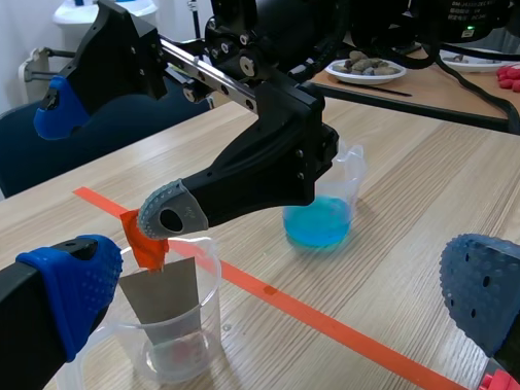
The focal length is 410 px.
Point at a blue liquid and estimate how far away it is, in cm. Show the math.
Position in the image: (318, 224)
Edge pixels: (283, 221), (349, 221)
Apparent size = 349 - 283 = 66 px
True size ~ 7.1 cm
Distance from the camera = focal length * true size / apparent size = 410 * 7.1 / 66 = 44.1 cm
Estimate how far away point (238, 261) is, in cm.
43.4
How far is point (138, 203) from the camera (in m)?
0.54
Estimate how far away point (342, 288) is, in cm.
39.4
